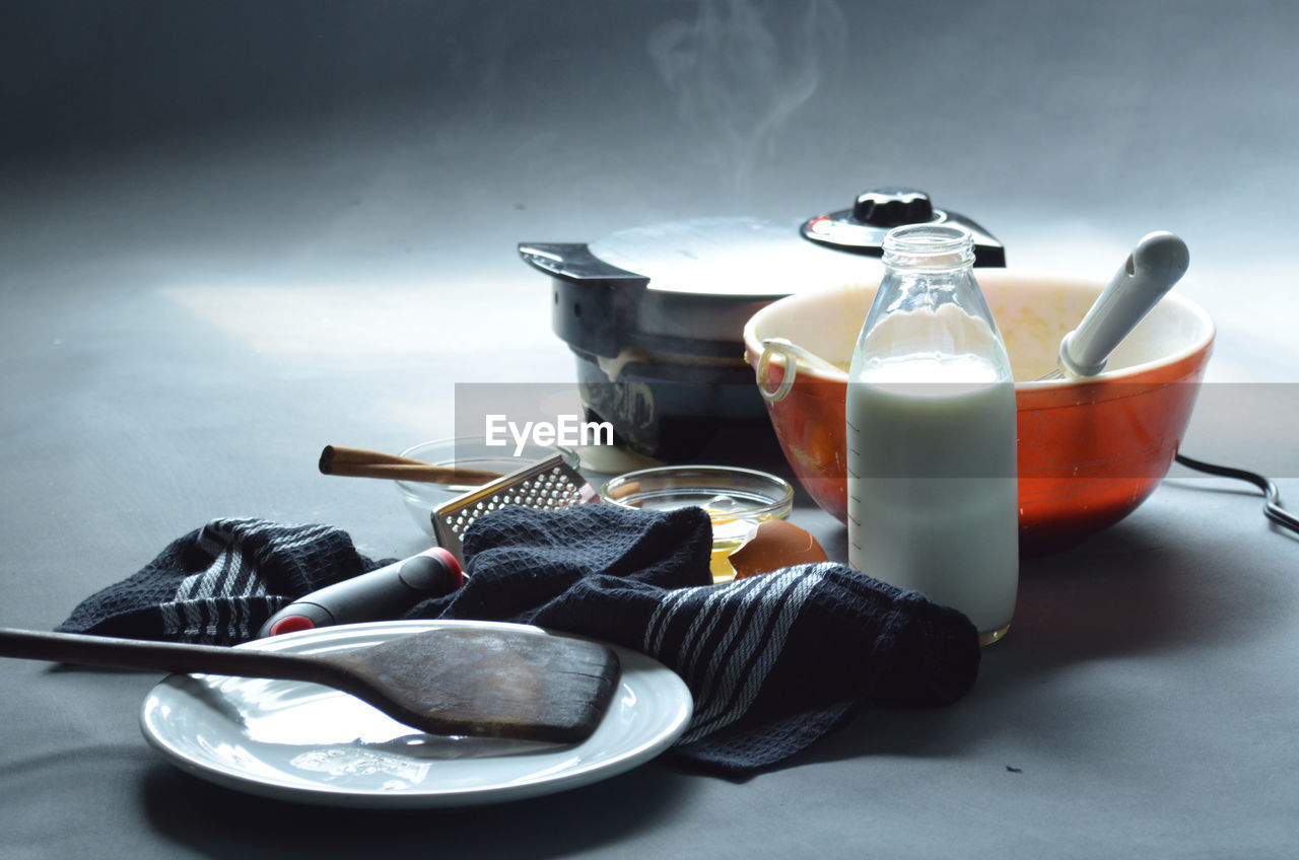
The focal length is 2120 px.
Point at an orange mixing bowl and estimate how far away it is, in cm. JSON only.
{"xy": [1056, 417], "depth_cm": 92.2}
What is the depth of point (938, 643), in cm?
84.8
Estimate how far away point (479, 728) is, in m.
0.77
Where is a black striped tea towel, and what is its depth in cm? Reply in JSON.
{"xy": [606, 595], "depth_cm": 84.9}
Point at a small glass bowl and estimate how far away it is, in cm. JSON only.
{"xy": [710, 495], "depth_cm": 103.7}
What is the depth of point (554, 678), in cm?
79.8
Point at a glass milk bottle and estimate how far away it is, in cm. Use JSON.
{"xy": [933, 434], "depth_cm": 86.1}
